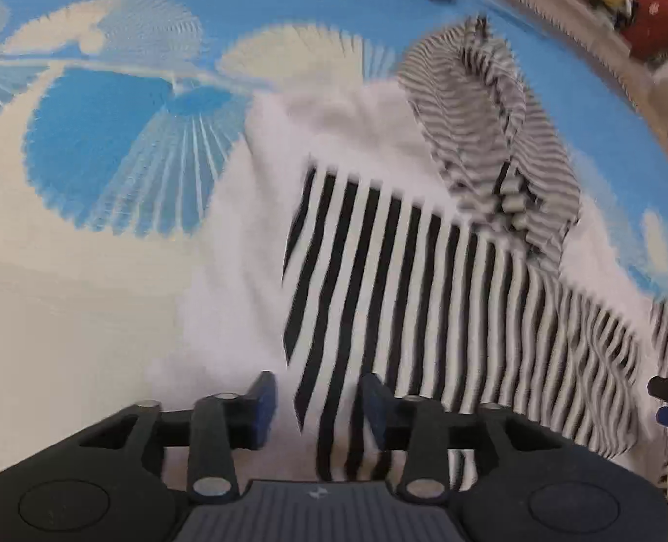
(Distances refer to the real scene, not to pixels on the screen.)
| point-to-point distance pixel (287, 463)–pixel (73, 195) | 21 centimeters. |
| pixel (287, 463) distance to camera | 16 centimeters. |
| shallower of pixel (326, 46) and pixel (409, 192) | Pixel (409, 192). |
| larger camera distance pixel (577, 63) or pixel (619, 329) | Pixel (577, 63). |
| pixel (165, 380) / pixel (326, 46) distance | 35 centimeters. |
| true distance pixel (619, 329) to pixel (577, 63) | 79 centimeters. |
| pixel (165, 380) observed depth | 17 centimeters. |
